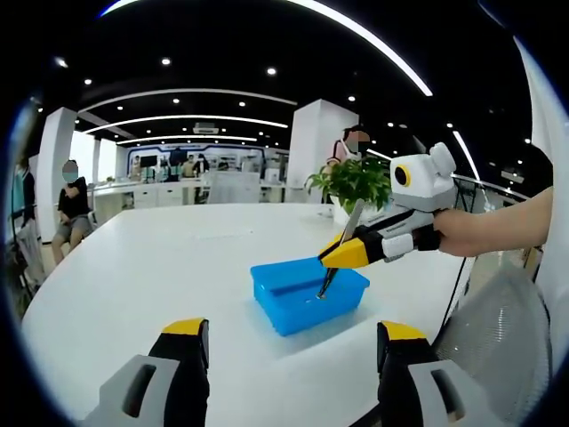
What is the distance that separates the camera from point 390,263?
1.632 ft

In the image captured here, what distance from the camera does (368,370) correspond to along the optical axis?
17.7 cm

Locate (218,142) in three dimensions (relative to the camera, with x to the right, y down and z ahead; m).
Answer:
(-2.120, -2.454, 4.468)

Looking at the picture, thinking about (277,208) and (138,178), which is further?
(138,178)

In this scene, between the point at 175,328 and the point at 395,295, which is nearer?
the point at 175,328

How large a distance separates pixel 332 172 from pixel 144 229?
81.0cm

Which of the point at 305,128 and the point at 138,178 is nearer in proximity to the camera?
the point at 305,128

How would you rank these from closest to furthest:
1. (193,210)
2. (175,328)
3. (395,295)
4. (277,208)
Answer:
(175,328) → (395,295) → (193,210) → (277,208)

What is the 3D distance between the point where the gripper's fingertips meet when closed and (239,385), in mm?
133

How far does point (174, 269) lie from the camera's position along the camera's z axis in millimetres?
348

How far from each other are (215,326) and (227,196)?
1.563 metres

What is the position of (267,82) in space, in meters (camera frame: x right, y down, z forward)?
(-0.484, -2.593, 2.479)

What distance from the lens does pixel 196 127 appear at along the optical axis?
13.337ft

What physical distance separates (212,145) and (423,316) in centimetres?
543.1

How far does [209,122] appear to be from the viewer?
13.563 ft

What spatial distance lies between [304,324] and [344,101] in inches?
148.56

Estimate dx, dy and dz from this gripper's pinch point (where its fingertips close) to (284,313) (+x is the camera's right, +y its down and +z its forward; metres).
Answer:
(-0.016, 0.042, 0.099)

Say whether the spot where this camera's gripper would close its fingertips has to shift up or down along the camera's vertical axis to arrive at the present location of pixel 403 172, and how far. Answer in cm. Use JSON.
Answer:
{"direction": "up", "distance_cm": 12.7}

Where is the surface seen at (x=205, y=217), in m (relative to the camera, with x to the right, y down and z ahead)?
(-0.399, -0.063, 0.773)

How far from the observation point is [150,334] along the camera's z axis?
17.6 centimetres

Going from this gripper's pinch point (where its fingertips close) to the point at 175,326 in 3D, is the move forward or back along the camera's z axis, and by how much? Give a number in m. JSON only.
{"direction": "back", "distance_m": 0.035}

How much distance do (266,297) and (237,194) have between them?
1592mm

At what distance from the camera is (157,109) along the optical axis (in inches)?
108.21

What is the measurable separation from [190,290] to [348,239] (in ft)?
0.945

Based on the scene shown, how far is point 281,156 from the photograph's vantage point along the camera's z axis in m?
4.790

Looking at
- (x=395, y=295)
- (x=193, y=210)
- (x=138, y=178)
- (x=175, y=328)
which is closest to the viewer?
(x=175, y=328)

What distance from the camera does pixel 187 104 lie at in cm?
292.3
